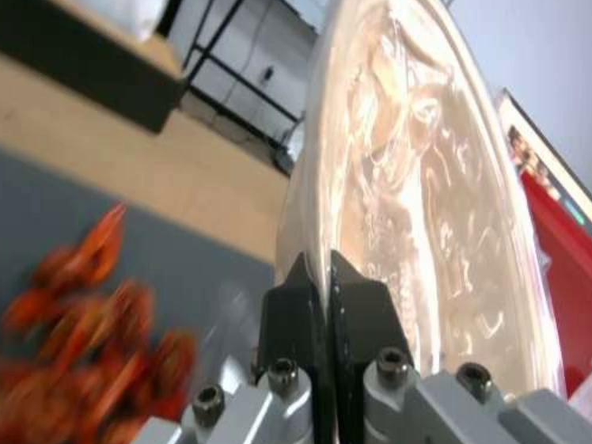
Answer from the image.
Looking through the camera, the surface at (370, 175) is about 19.2 centimeters away.
The range from the camera to the surface at (483, 236) is 21.4 centimeters.
The direct distance between the surface at (355, 21) and the surface at (396, 104) works out to 4.0 centimeters.
